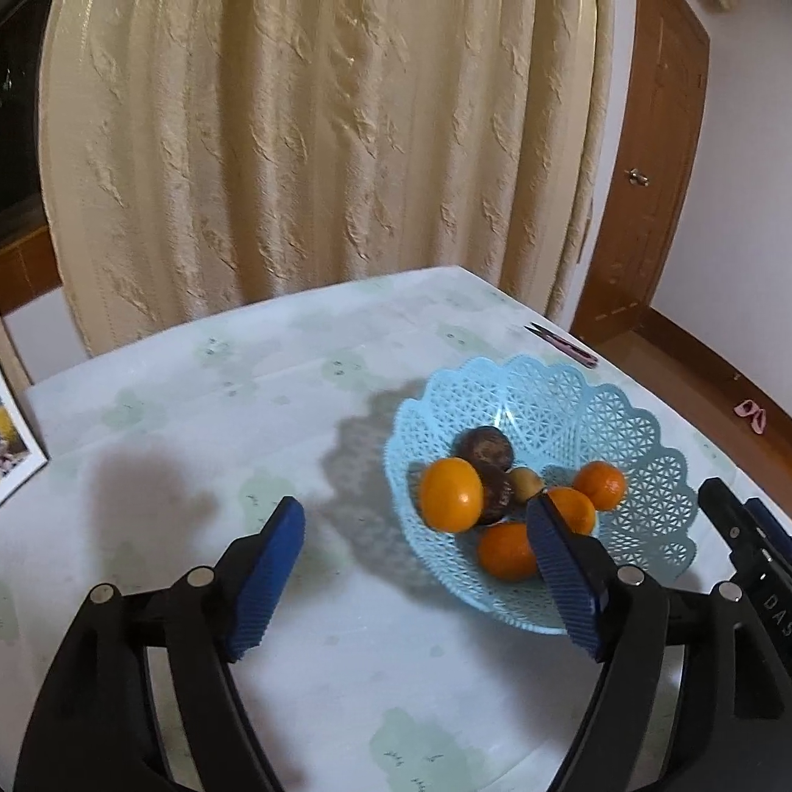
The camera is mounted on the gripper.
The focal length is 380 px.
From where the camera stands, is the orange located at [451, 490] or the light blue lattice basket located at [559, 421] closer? orange
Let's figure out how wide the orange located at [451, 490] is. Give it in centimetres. 3.7
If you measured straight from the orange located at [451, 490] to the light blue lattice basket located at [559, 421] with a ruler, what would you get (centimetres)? 14.3
